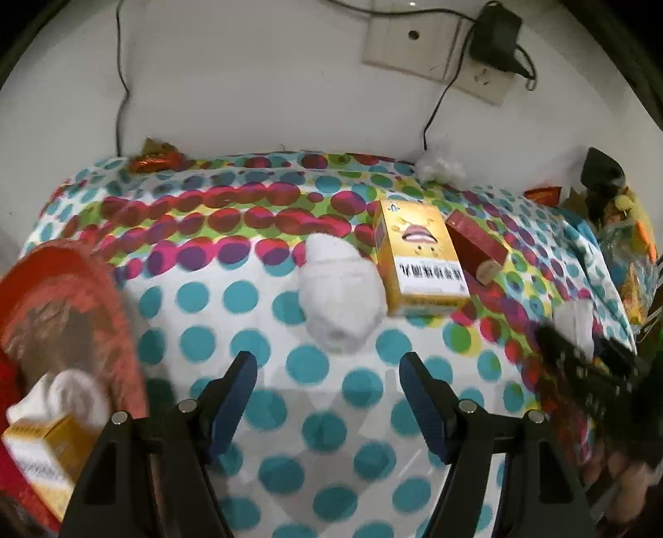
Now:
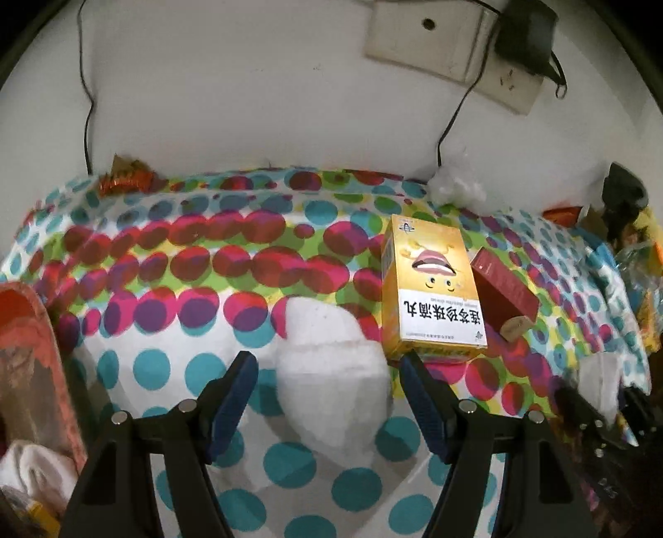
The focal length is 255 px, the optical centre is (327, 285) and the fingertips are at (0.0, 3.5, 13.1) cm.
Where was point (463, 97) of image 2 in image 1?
[443, 92]
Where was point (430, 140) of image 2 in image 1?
[417, 128]
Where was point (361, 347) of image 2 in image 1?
[361, 262]
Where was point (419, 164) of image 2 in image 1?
[409, 148]
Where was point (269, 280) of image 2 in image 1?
[290, 230]
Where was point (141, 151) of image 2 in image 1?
[169, 137]
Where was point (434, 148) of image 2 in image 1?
[420, 135]
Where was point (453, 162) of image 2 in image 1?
[436, 146]
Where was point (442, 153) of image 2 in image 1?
[427, 139]
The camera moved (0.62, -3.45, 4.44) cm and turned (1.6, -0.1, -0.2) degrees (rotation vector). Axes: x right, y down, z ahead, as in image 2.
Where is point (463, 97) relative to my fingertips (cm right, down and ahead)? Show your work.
Match in image 1: (443, 92)
Lens distortion: too large to triangulate
Depth ~ 15.2 cm
Right of the camera ~ 11.8 cm
Down from the camera ~ -16.5 cm
From the fingertips = (right, down, depth) - fingertips = (11.8, -16.5, 15.2) - (0.0, 3.5, 13.1) = (11.8, -20.0, 2.1) cm
If I closed now, would that point be between the fingertips? no
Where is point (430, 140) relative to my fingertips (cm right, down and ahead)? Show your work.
Match in image 1: (417, 128)
Lens distortion: noticeable, but triangulation still works here
Without the rotation = (417, 128) rotated by (-1.6, 0.1, 0.2) degrees = (417, 138)
Disparity in x = 417 - 430 = -13 px
Pixels from centre = 417 - 327 = 90 px
Depth = (focal length * move right - pixels from centre * move ahead) / disparity = (255 * 0.62 - 90 * 4.44) / (-13) = (158.1 - 399.6) / (-13) = -241.5 / (-13) = 18.6 cm
Right of the camera ~ 9.2 cm
Down from the camera ~ -13.0 cm
From the fingertips = (right, down, depth) - fingertips = (9.2, -13.0, 18.6) - (0.0, 3.5, 13.1) = (9.2, -16.5, 5.5) cm
If I closed now, would that point be between the fingertips? no
